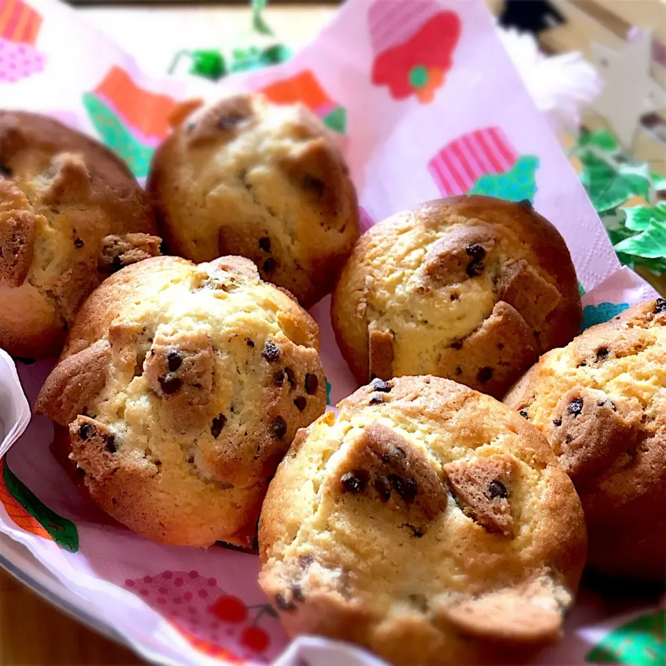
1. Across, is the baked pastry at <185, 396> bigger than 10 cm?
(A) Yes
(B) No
B
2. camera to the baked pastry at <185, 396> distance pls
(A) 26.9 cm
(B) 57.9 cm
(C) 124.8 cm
A
